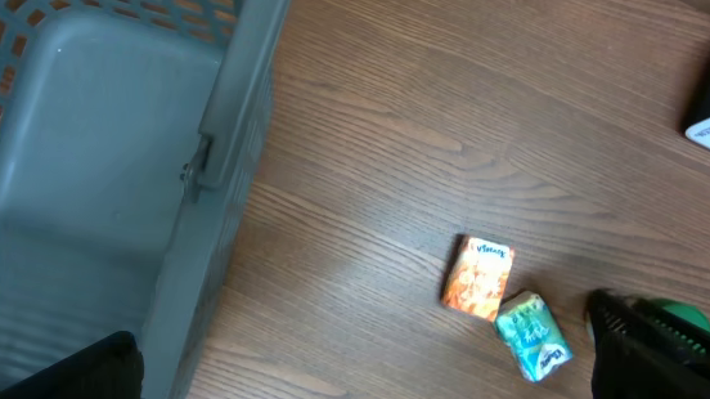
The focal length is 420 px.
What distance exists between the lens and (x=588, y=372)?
86 mm

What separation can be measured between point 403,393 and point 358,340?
0.072m

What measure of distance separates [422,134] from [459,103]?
0.175 feet

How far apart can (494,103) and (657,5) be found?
0.734 feet

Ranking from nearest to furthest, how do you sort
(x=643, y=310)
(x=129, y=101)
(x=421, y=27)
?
(x=643, y=310) → (x=129, y=101) → (x=421, y=27)

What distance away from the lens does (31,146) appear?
395 mm

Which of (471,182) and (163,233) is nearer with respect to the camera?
(163,233)

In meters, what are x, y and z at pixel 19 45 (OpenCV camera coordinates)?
(-0.303, -0.139, 0.373)

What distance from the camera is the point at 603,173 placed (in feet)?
1.506

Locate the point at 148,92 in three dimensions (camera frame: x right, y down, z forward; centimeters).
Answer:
(-20.3, -10.6, 40.8)

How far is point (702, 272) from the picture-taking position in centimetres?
46.0

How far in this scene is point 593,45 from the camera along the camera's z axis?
0.468 m

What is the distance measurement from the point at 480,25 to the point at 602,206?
238 mm

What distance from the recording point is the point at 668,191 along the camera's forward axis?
0.463 metres

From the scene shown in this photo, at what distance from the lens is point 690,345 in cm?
31.3

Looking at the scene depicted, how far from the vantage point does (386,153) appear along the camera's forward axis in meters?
0.442

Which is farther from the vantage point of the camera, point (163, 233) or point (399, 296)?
point (399, 296)

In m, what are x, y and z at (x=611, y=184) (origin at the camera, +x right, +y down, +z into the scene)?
(0.281, -0.016, 0.459)

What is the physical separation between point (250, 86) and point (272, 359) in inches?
13.18

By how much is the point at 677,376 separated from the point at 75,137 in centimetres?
47.3

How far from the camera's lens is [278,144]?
1.422 feet

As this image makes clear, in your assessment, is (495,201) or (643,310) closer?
(643,310)

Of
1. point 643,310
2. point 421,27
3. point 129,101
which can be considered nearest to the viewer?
point 643,310
